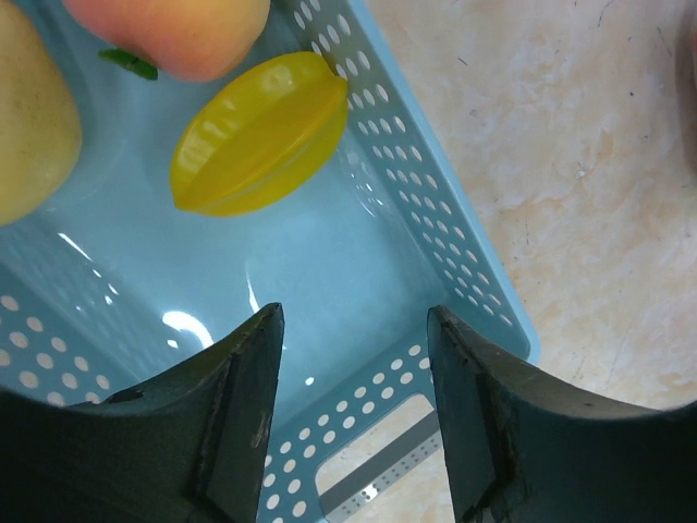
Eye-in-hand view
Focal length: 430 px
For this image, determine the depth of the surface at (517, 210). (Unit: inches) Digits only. 11.5
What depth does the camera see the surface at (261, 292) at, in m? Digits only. 0.259
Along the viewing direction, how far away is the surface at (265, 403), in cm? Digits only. 12.0
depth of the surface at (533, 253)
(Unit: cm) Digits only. 30.7
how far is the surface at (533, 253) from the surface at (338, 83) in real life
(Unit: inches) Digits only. 7.6
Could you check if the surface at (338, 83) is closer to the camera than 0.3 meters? yep
